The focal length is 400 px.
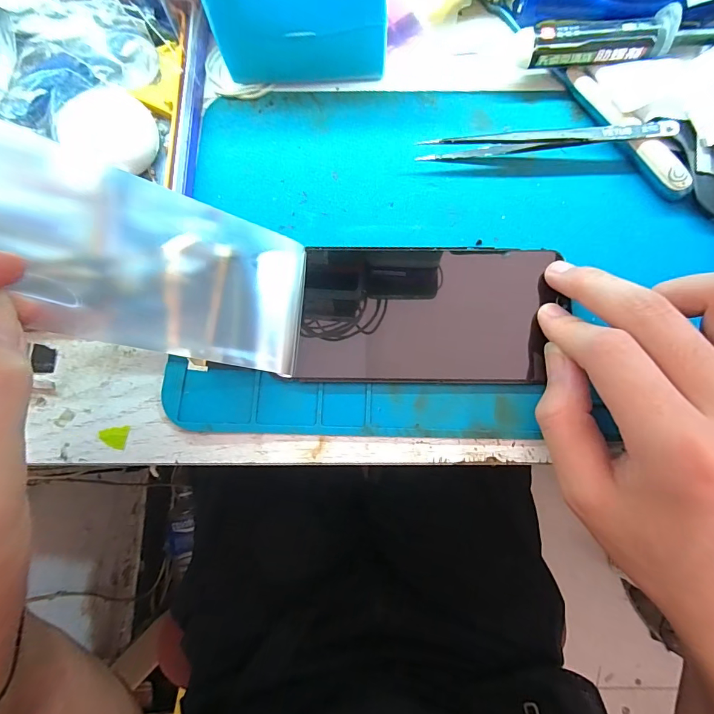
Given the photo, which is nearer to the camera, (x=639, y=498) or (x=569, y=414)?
(x=639, y=498)

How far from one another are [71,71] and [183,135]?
64 millimetres

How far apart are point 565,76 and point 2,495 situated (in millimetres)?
311

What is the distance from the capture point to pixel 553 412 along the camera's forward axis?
0.545ft

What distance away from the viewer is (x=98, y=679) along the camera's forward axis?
0.750 ft

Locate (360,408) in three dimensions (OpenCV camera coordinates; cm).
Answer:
(0.3, 2.5, 19.6)

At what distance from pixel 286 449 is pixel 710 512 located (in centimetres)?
16.7

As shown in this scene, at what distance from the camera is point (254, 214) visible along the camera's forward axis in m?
0.222

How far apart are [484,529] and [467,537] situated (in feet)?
0.067

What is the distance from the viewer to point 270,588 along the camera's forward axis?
39.7cm

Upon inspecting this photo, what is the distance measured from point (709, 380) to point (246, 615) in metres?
0.411

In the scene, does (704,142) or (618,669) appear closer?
(704,142)

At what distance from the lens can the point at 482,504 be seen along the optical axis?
0.439 meters

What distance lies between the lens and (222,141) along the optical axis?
0.773 feet

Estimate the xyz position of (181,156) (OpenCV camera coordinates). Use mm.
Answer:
(-94, -109, 223)

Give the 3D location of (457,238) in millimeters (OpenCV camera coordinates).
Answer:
(55, -63, 210)

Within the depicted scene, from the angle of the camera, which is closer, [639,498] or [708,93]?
[639,498]

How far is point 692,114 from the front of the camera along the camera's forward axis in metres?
0.200

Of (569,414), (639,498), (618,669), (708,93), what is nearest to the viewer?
(639,498)

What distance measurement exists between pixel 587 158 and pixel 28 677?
13.91 inches

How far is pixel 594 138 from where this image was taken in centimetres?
20.0

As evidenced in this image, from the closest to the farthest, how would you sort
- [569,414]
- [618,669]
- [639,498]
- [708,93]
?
1. [639,498]
2. [569,414]
3. [708,93]
4. [618,669]

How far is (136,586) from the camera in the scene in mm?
899
